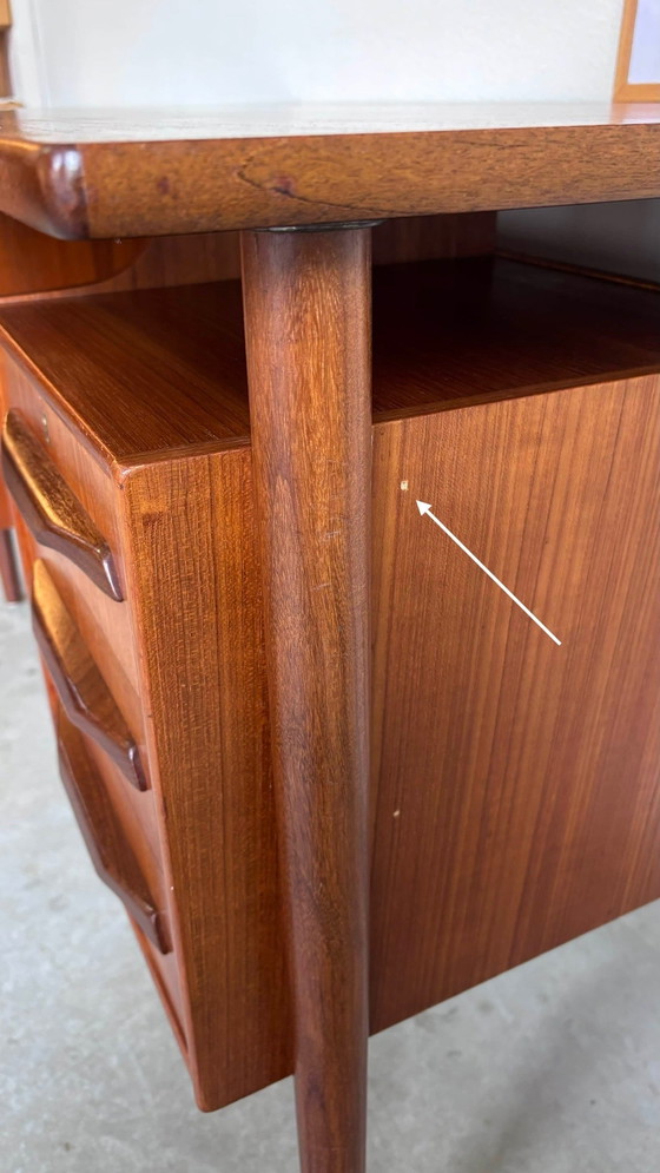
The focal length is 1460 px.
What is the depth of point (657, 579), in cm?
98.9
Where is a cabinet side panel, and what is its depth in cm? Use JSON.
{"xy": [212, 760], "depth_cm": 86.9}
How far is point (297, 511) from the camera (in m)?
0.76
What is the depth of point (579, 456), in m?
0.90
